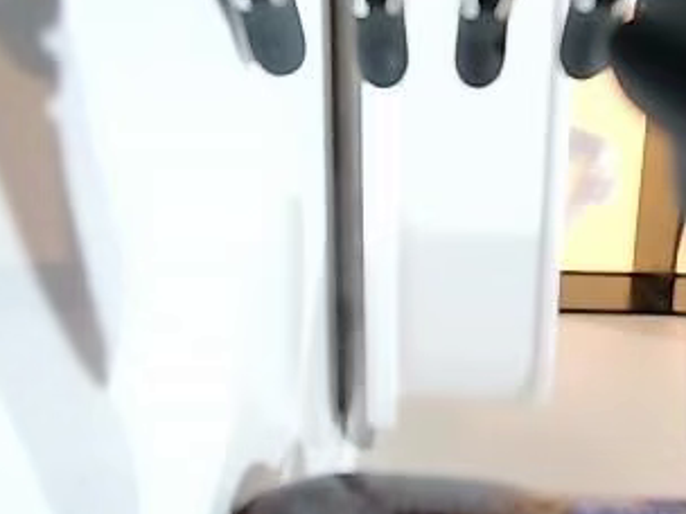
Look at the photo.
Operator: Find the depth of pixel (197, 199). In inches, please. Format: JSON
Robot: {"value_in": 4.8}
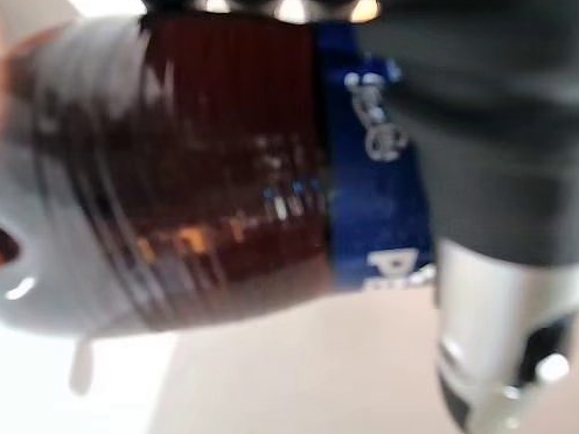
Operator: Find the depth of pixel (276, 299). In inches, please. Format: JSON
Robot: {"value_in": 3.0}
